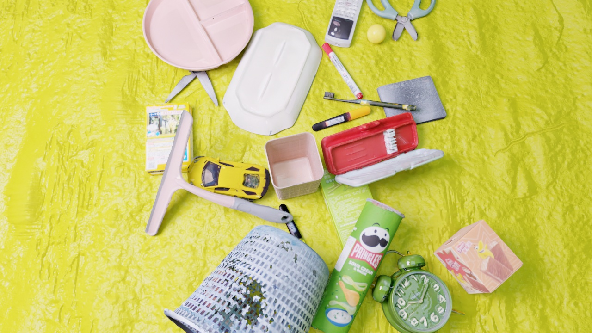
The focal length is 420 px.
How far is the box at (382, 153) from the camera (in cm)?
76.7
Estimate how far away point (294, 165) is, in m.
0.726
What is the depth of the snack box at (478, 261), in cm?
73.1
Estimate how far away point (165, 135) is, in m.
0.814
